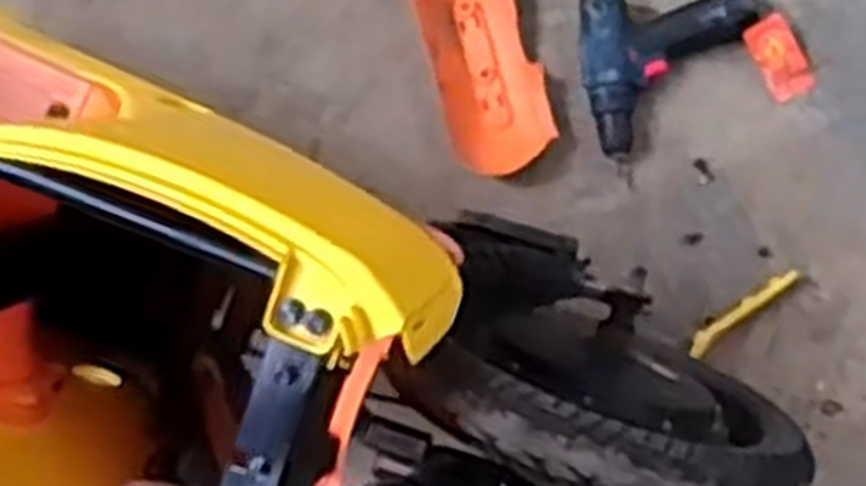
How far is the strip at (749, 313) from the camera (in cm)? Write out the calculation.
Edge pixels: (689, 352), (796, 270)
True size ≈ 13.7 cm
Size in the image = √((796 − 689)² + (352 − 270)²) = 135 px
Focal length ≈ 1250 px
Distance from the camera = focal length × true size ÷ size in the image = 1250 × 13.7 ÷ 135 = 126.9 cm
